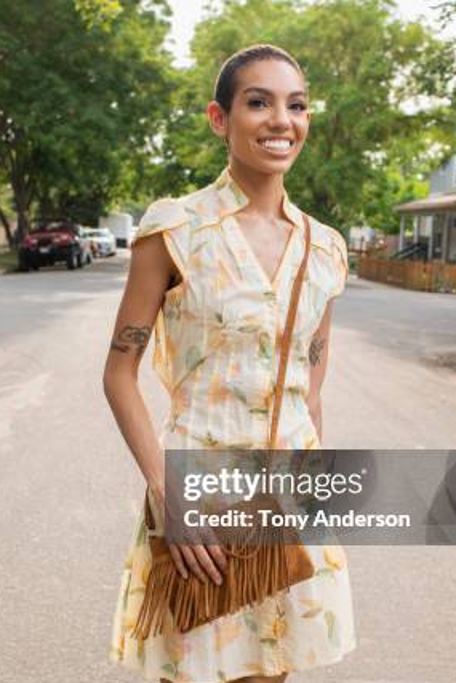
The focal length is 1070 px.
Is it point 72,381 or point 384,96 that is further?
point 384,96

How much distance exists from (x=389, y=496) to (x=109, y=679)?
1680 mm

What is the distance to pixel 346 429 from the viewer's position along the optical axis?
9.17 meters

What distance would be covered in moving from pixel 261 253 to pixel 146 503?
606mm

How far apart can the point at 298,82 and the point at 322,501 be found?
95 cm

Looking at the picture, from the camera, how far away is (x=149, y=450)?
2.26 metres

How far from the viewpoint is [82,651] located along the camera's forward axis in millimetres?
4253

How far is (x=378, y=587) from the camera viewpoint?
5.21 metres

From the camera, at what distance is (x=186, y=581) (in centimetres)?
229

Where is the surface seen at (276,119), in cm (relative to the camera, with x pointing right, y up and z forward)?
(11, 49, 237)

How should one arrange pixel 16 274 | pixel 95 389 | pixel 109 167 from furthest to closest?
pixel 109 167
pixel 16 274
pixel 95 389

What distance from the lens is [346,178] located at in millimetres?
46180

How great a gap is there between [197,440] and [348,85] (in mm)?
43896

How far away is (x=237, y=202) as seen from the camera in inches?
94.7

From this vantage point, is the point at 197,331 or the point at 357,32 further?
the point at 357,32

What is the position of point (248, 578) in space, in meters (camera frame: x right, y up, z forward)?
(0.04, -0.51, 2.30)

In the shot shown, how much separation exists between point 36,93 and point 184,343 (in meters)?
37.7

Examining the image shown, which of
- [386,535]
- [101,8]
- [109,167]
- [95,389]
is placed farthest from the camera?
[109,167]

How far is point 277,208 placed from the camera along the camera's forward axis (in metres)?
2.47

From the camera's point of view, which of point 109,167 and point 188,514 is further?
point 109,167

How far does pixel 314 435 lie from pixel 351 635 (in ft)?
1.52

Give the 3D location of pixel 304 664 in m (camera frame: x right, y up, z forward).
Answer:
(0.17, -0.71, 2.34)
